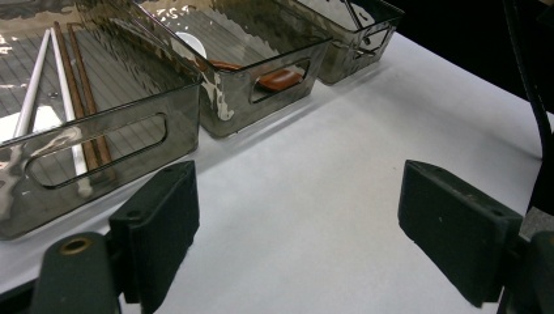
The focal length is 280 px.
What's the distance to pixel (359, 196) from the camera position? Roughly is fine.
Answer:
0.27 m
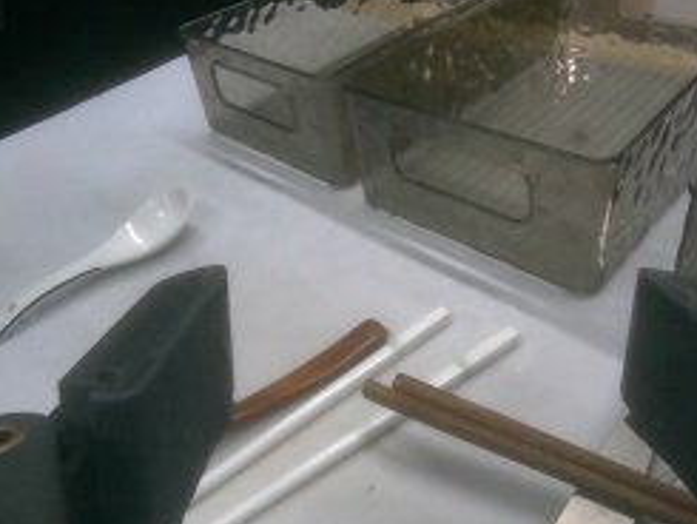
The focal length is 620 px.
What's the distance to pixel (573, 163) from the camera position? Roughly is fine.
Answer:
0.25 m
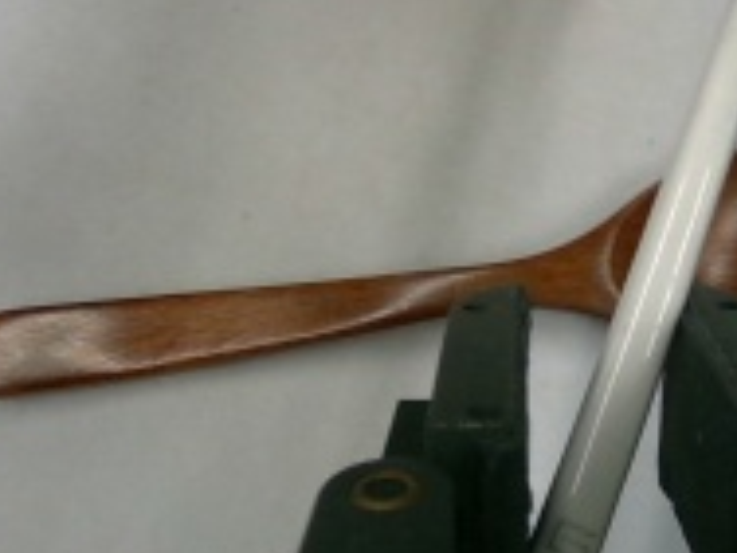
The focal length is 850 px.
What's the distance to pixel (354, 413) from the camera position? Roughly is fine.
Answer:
0.16 m
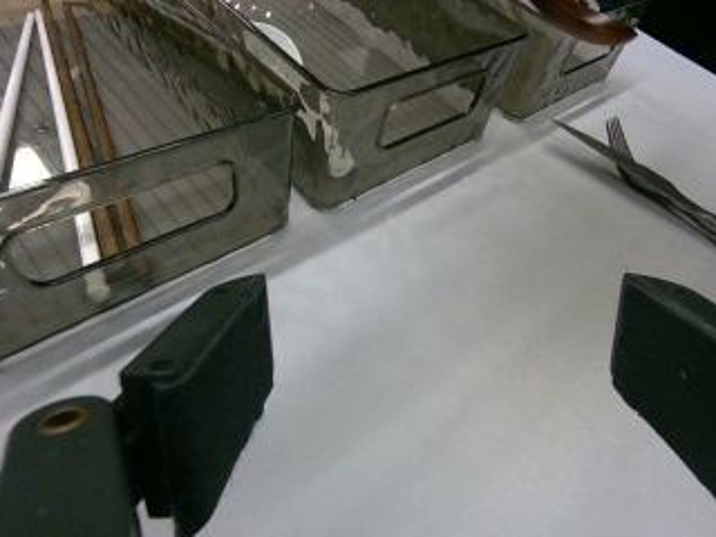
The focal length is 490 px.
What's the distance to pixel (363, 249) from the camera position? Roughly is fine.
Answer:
0.26 m
